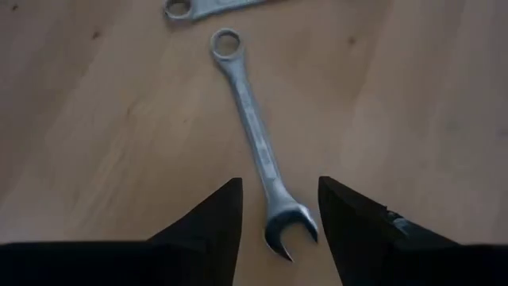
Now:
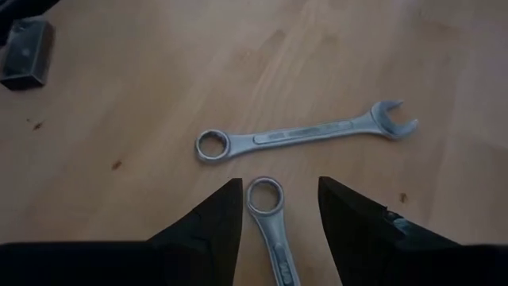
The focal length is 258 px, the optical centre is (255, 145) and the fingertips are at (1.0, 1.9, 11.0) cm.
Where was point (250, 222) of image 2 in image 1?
[215, 69]
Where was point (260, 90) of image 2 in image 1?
out of view
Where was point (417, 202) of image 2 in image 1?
[362, 48]
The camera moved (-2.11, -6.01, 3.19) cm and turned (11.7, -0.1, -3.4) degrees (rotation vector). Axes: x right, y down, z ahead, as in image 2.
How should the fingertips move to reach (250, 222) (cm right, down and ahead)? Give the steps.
In image 1: (215, 69)
Lens distortion: small
With the camera's turn undone = (215, 69) rotated by (-11.7, 0.1, 3.4) degrees = (220, 122)
Shift in y = 122 − 222 = -100 px
Pixels from centre = 122 − 145 = -23 px
Depth = (focal length × move down − pixels from centre × move ahead) / shift = (258 × (-6.01) − (-23) × 3.19) / (-100) = (-1550.58 − (-73.37)) / (-100) = -1477.21 / (-100) = 14.8 cm
Right of the camera = (x − centre x) × depth / focal length = (250 − 255) × 14.8 / 258 = -0.3 cm
Down from the camera = (y − centre y) × depth / focal length = (222 − 145) × 14.8 / 258 = 4.4 cm
Offset = (right, down, depth) − fingertips = (-0.3, 4.4, 14.8) − (1.0, 1.9, 11.0) = (-1.3, 2.5, 3.8) cm
Would closing now pinch that exact spot? no
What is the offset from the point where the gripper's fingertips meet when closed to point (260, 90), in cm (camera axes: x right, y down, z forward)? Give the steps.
In image 1: out of view, so can't triangulate
Depth ≈ 18.4 cm
Right of the camera = (x − centre x) × depth / focal length = (260 − 255) × 18.4 / 258 = 0.4 cm
Down from the camera = (y − centre y) × depth / focal length = (90 − 145) × 18.4 / 258 = -3.9 cm
Offset = (right, down, depth) − fingertips = (0.4, -3.9, 18.4) − (1.0, 1.9, 11.0) = (-0.6, -5.8, 7.4) cm
Would closing now pinch that exact spot? no
